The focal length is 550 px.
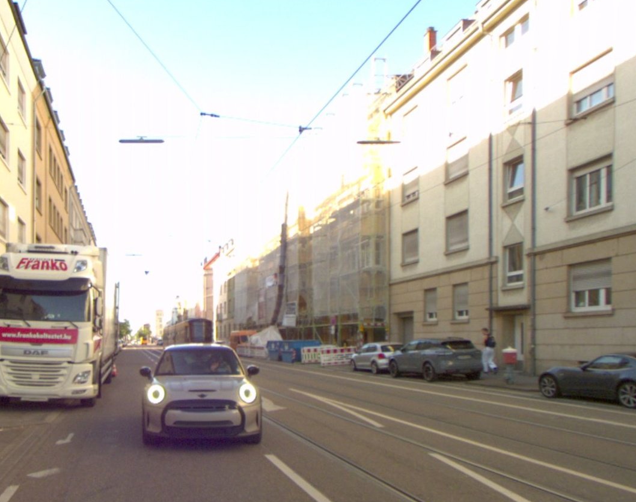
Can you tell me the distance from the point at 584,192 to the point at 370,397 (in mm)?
12123

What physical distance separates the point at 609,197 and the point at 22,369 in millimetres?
18726

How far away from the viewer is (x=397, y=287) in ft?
109

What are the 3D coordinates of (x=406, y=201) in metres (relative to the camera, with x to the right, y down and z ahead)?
(4.09, -2.45, 33.20)

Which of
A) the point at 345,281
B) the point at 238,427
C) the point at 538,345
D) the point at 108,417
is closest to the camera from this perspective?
the point at 238,427

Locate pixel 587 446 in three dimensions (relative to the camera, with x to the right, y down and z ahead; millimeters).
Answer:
(3821, 3007, 9369)

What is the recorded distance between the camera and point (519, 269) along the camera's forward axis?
25935 millimetres

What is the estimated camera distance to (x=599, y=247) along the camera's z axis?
20.8 m

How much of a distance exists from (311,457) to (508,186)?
20.1 meters

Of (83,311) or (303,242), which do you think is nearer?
(83,311)

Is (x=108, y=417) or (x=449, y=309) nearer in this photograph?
(x=108, y=417)

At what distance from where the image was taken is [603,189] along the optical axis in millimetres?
21246

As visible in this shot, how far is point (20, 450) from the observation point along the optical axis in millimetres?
7028

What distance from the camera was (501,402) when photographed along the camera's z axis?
1574 centimetres

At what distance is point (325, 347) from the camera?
3544 centimetres

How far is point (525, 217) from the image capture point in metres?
24.3

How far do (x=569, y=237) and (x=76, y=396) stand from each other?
17.8 meters

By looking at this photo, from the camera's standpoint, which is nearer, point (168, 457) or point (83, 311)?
point (168, 457)

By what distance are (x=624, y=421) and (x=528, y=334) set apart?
34.3 feet

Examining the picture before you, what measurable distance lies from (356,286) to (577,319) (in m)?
13.7

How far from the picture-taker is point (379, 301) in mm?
35253

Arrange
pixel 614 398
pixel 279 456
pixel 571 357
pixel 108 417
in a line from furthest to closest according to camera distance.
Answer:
1. pixel 571 357
2. pixel 614 398
3. pixel 108 417
4. pixel 279 456

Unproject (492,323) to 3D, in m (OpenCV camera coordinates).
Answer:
(6.58, 3.15, 25.12)
